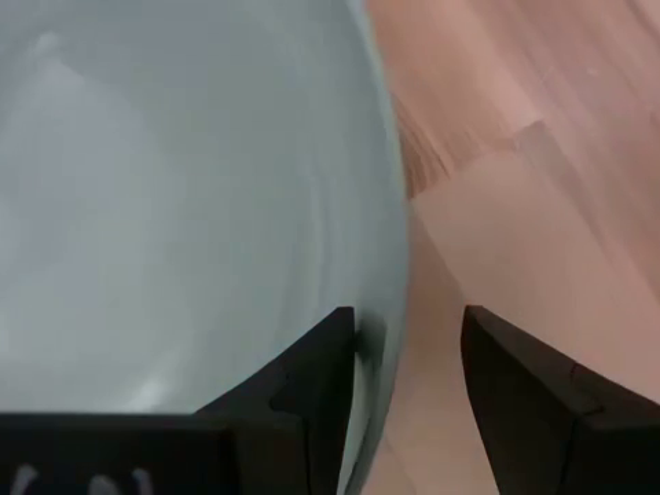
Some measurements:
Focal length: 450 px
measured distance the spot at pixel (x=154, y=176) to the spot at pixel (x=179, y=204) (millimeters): 14
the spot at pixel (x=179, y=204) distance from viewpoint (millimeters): 161
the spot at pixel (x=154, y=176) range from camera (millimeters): 163
